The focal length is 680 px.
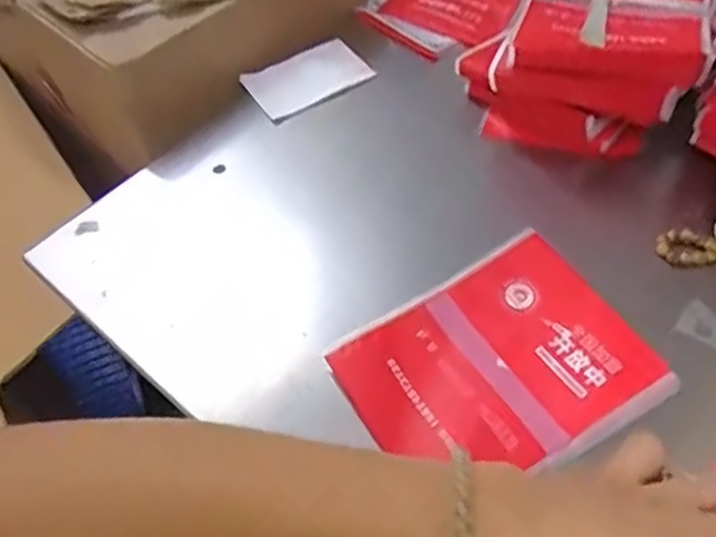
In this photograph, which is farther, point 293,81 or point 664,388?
point 293,81

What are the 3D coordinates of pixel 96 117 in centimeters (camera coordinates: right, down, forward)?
(-28.1, -16.3, 73.2)

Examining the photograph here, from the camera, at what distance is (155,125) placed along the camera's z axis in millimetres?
619

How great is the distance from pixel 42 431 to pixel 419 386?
7.99 inches

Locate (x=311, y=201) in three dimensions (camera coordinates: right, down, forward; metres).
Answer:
(-0.041, -0.059, 0.604)

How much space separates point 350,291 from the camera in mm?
644

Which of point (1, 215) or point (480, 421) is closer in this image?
point (480, 421)

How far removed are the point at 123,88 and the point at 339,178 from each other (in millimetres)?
192

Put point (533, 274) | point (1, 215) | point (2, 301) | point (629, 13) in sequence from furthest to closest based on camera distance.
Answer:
point (2, 301)
point (1, 215)
point (629, 13)
point (533, 274)

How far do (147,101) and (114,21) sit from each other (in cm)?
6.6

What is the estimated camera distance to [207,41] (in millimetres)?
560

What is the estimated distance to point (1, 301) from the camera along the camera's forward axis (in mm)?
1282

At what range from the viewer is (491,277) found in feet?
1.409

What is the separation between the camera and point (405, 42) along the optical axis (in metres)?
0.587

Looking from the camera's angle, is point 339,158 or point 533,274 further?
point 339,158

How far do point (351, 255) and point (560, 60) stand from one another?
263mm

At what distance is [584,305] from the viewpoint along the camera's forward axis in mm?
413

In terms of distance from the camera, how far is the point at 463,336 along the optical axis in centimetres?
41.1

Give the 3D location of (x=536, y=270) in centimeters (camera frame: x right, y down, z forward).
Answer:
(11.2, 0.1, 42.7)

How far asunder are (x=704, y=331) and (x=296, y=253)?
0.338 meters

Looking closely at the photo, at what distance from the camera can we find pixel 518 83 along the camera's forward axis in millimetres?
483

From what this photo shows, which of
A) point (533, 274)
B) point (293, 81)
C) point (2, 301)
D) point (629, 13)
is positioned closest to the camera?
point (533, 274)

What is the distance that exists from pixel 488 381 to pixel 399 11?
0.373 metres
